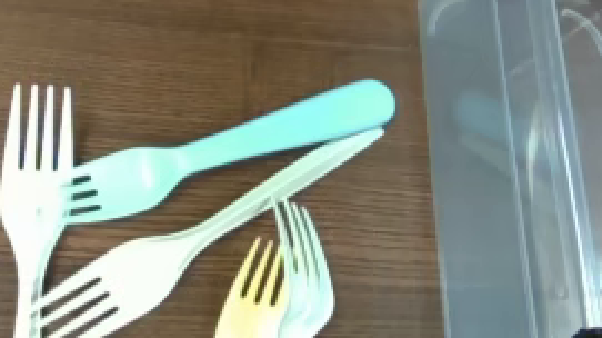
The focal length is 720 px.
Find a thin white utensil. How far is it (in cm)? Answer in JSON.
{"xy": [121, 285], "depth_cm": 27.0}
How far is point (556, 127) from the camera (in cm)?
23.6
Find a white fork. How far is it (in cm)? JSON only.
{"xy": [36, 172], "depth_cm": 27.6}
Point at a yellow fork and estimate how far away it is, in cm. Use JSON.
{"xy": [247, 327], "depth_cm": 27.4}
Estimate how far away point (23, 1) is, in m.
0.30
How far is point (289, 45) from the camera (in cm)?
32.4
